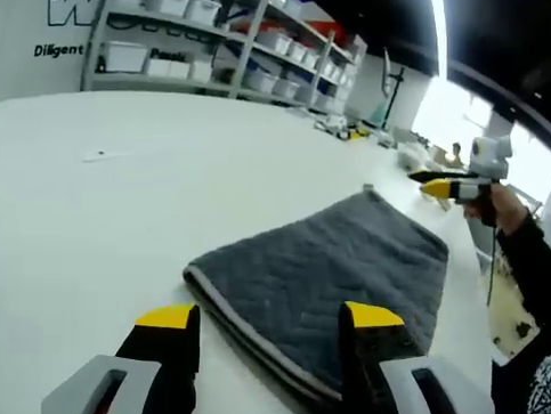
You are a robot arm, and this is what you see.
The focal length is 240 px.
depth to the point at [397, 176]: 831 mm
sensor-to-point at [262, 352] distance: 124 mm
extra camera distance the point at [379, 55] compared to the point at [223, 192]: 4102 mm
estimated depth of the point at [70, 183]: 205 mm
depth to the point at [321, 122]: 1130 mm
